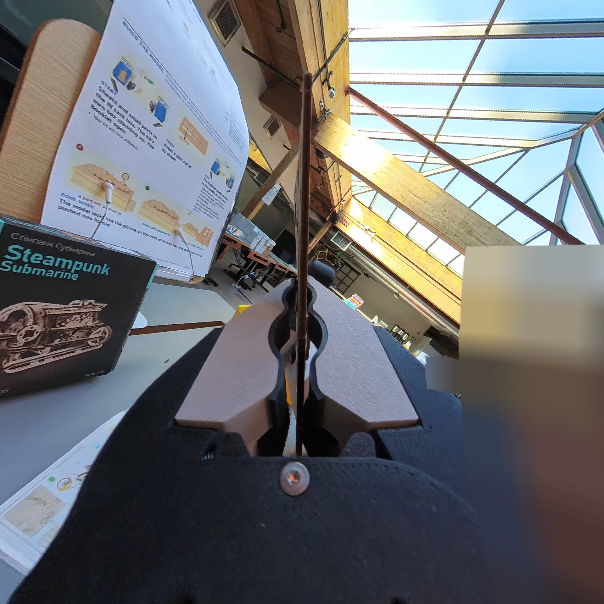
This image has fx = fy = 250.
Between the spot at (288,167) and the spot at (99,19), the one lying at greater depth is the spot at (288,167).
How much farther the spot at (338,161) is than the spot at (108,155) from the camera: 4.4 m.
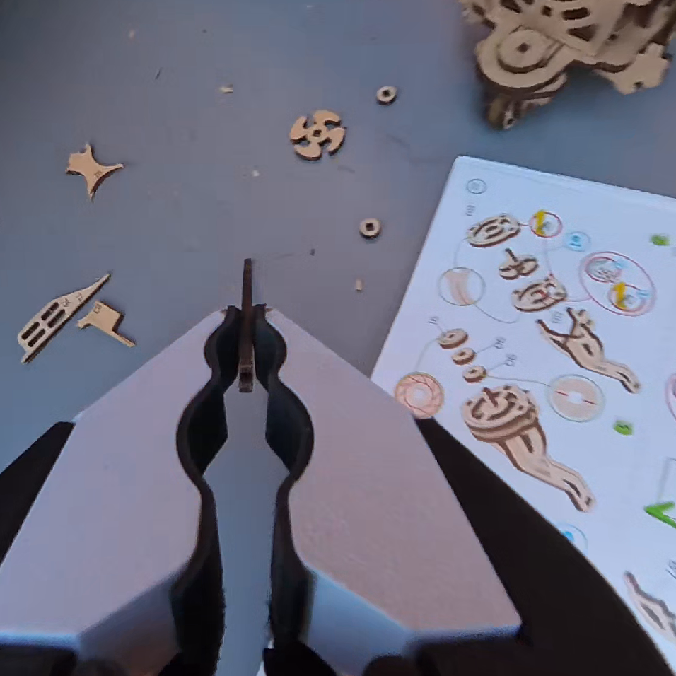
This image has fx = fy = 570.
Between the spot at (255,640) and the spot at (416,221), the one lying at greater depth is the spot at (416,221).
How much farther the spot at (118,158) is than the spot at (110,585) from the camera: 0.2 m.
